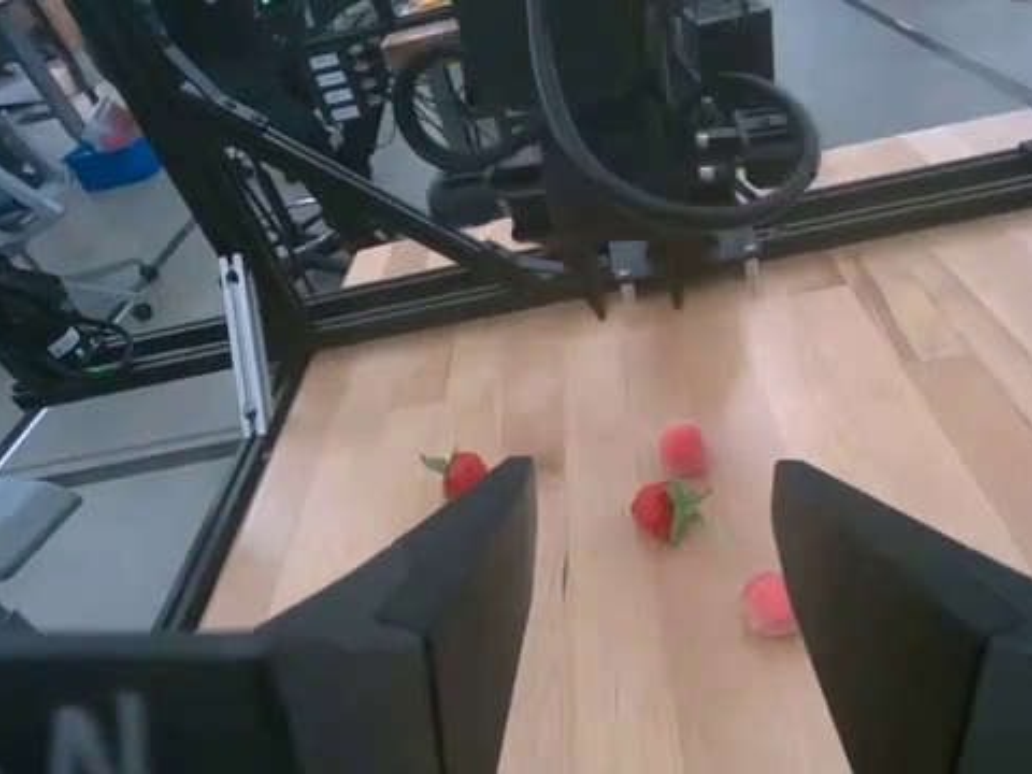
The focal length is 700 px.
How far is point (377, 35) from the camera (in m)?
1.754
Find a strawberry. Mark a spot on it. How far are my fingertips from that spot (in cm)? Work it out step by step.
Where the fingertips would meet: at (668, 507), depth ≈ 10.9 cm
Strawberry: at (667, 502), depth ≈ 39.5 cm
Forward = object depth − fingertip depth = 39.5 − 10.9 = 28.6 cm
Right of the fingertips ≈ 2.7 cm
Down from the fingertips ≈ 4.6 cm
Distance = √(forward² + right² + down²) = √(28.6² + 2.7² + 4.6²) = 29.1 cm
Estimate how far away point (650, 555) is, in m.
0.399
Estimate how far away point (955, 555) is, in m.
0.073
